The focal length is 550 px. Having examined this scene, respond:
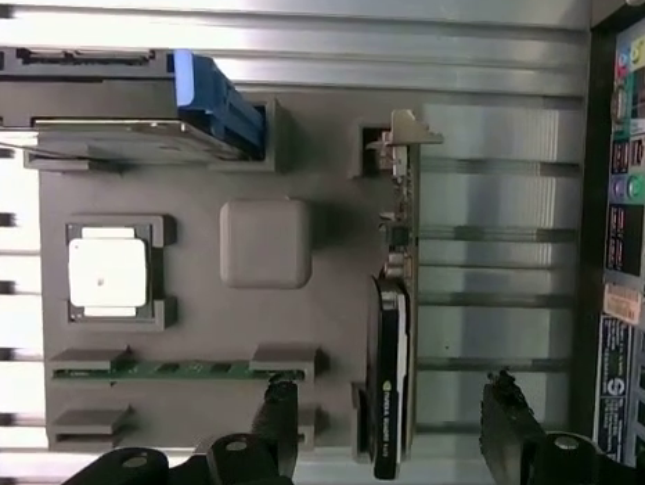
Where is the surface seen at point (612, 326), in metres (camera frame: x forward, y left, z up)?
(0.301, -0.167, -0.048)

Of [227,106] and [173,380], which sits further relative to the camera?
[173,380]

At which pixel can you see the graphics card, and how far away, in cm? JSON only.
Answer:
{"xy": [393, 348], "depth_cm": 24.5}

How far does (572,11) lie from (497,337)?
19.7cm

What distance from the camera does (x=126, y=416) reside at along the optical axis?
32.8 cm

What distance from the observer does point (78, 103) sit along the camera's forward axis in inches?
6.62

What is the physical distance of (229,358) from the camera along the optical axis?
32.8 centimetres

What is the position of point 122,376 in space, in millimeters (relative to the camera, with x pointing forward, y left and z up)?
(303, 107, -72)

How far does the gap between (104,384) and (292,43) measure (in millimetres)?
217

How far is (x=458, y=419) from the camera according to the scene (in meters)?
0.329

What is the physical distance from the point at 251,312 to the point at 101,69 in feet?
0.607

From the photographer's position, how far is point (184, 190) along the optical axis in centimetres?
32.0

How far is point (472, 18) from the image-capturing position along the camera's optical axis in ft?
1.007

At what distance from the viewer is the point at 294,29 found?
0.314m

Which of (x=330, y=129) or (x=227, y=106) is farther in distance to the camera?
(x=330, y=129)

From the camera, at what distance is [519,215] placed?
1.037 ft

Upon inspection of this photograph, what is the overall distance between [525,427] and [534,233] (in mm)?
224

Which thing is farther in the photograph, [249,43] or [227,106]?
[249,43]
